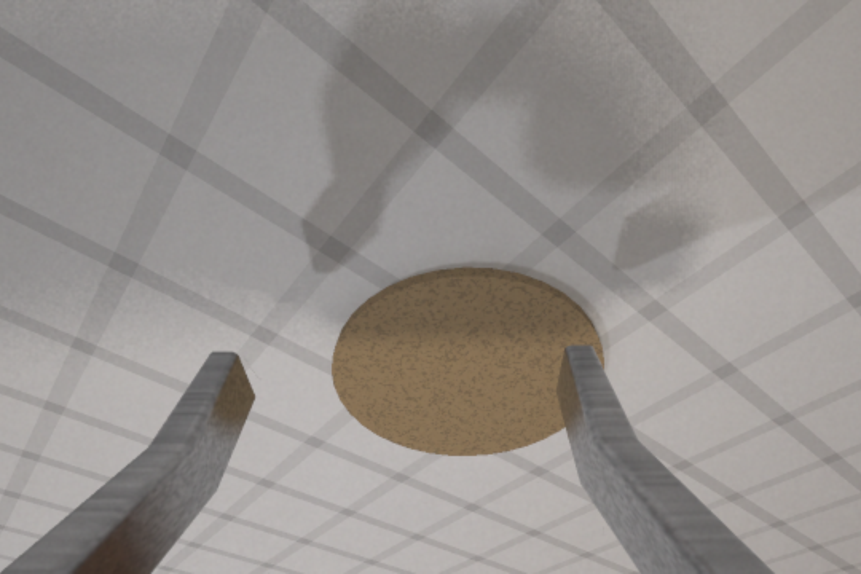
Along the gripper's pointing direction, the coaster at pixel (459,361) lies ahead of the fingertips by 2.8 centimeters.
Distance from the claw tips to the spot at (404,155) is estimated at 4.9 centimeters.
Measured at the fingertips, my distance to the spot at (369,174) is 4.6 centimeters.
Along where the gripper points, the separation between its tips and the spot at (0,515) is 3.6 centimeters.
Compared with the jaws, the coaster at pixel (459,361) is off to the right.
